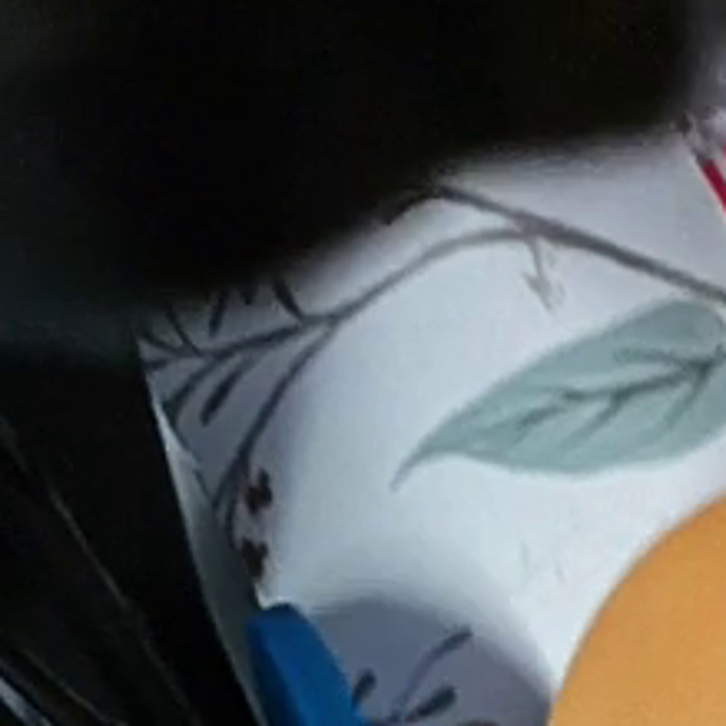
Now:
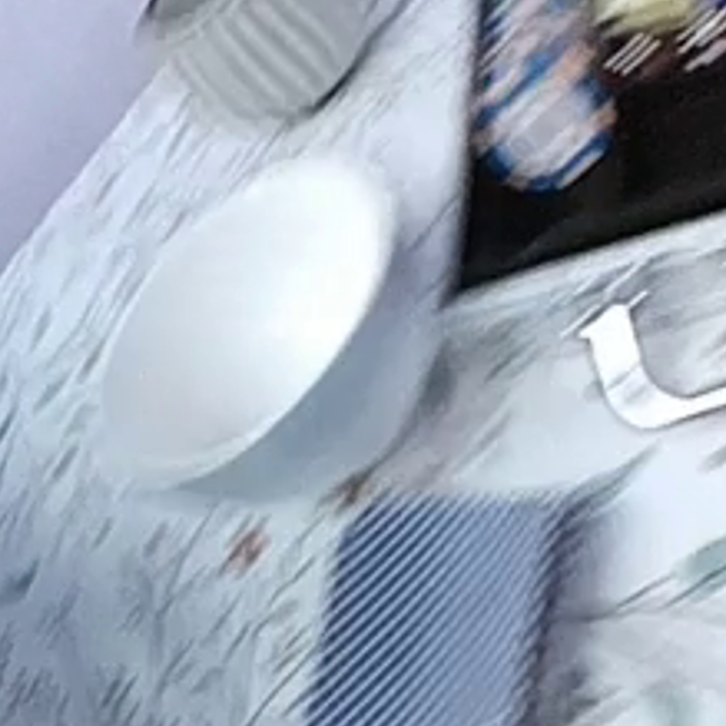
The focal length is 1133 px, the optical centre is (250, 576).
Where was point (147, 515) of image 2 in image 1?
out of view
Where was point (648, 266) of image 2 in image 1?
out of view
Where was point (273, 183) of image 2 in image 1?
out of view
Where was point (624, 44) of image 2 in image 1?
out of view
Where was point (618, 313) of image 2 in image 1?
out of view
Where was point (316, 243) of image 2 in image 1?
out of view
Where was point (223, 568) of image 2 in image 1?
out of view
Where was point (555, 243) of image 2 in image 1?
out of view
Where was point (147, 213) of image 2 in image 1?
out of view
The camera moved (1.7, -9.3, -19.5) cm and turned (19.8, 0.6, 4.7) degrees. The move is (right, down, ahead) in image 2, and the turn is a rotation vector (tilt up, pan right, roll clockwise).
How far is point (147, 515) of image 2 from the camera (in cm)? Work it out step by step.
In image 1: out of view, so can't triangulate
Depth by eye ≈ 43.0 cm
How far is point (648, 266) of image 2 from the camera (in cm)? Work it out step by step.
In image 1: out of view, so can't triangulate
Depth by eye ≈ 28.9 cm
